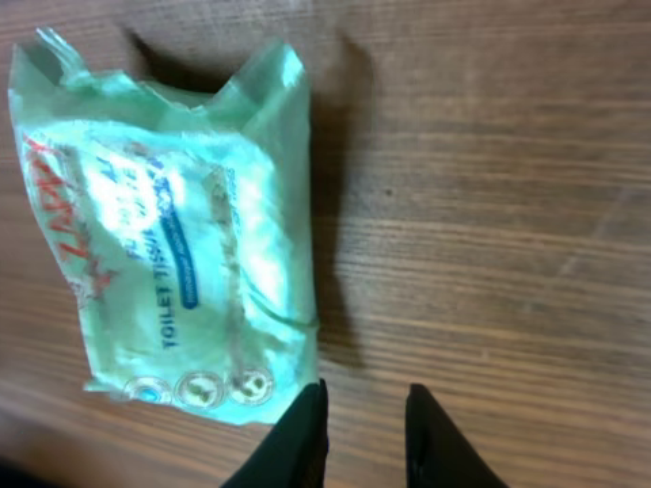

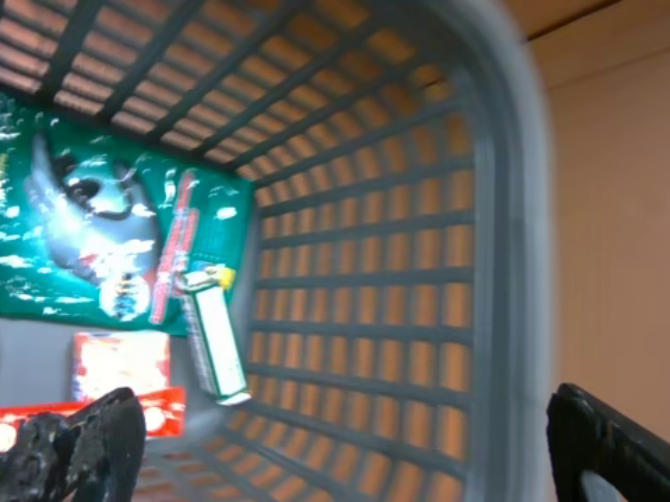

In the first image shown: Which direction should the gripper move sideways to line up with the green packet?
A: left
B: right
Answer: A
